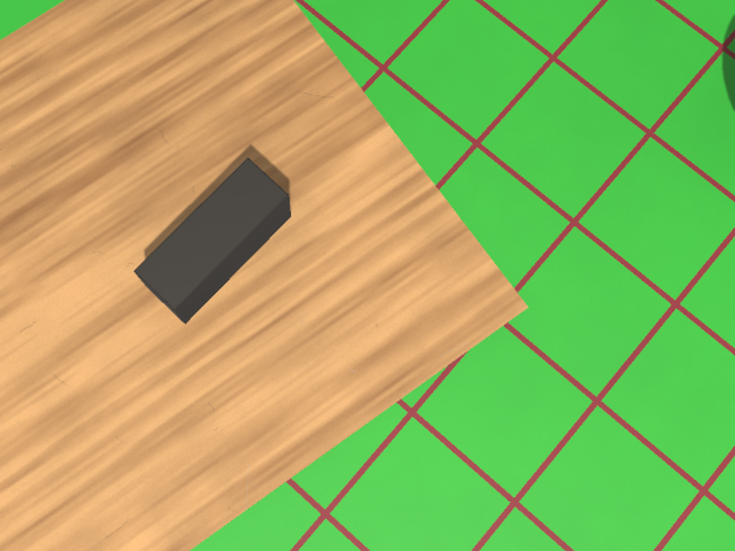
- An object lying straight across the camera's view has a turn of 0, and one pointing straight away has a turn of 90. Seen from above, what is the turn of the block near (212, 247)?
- 47°
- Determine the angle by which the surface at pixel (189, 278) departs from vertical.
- 90°
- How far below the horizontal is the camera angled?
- 78°
